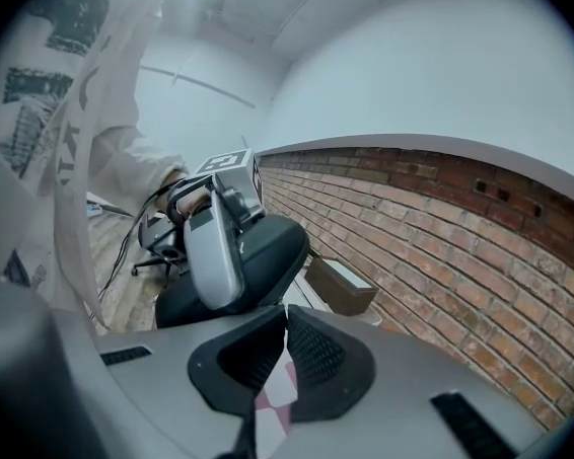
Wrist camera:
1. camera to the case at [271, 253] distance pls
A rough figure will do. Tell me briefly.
Approximately 115 mm.
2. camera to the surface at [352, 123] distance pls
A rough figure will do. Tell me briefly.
Approximately 565 mm.
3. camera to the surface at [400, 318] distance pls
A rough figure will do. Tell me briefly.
Approximately 386 mm.
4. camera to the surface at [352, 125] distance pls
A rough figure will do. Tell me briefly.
Approximately 565 mm.
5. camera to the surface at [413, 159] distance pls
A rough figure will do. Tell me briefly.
Approximately 452 mm.
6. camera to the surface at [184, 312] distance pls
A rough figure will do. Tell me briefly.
Approximately 85 mm.
